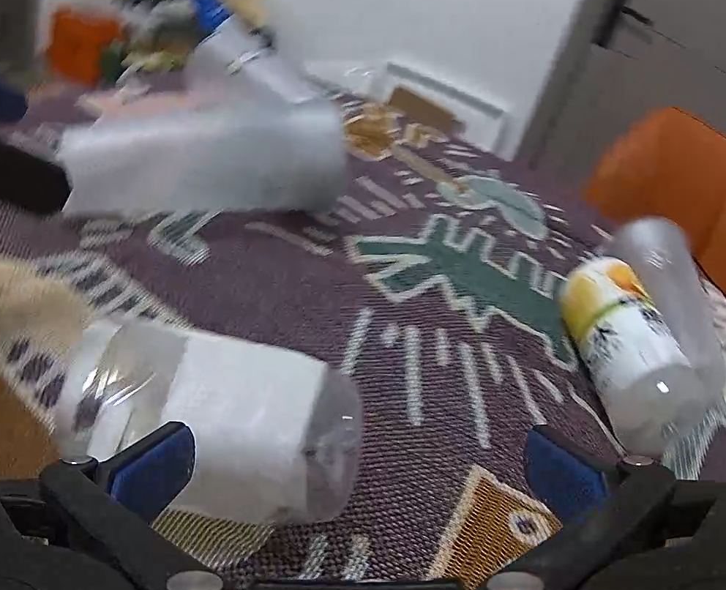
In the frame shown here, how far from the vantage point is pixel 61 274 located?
27.5 cm

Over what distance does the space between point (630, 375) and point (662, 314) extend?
8.9 cm

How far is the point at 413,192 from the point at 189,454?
394 mm

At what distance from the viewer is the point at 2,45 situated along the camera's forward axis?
2203 mm

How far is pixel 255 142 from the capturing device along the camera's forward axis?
1.125 ft

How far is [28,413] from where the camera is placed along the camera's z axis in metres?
0.205

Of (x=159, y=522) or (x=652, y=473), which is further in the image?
(x=159, y=522)

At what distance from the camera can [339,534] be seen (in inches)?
8.28

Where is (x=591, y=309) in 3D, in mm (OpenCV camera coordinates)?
(149, 9, 335)

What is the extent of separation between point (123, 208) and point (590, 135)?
5.407 feet

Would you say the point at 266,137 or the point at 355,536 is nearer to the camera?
the point at 355,536

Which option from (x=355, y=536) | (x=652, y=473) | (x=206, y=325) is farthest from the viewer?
(x=206, y=325)

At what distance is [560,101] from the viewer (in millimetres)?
1617

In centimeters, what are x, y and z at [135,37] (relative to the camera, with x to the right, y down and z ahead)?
(-94.9, -108.3, 197.3)

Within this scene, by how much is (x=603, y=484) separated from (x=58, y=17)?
2.868 m

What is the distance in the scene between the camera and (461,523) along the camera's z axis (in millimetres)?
229

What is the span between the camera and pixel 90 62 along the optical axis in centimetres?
212.6

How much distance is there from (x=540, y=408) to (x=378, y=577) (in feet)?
0.503

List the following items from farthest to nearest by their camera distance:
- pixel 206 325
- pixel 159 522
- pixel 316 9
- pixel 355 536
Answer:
pixel 316 9 → pixel 206 325 → pixel 355 536 → pixel 159 522

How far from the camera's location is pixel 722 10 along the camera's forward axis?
124.5 centimetres

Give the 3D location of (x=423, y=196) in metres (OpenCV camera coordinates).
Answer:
(0.054, -0.088, 0.485)

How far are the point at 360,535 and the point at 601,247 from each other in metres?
0.413
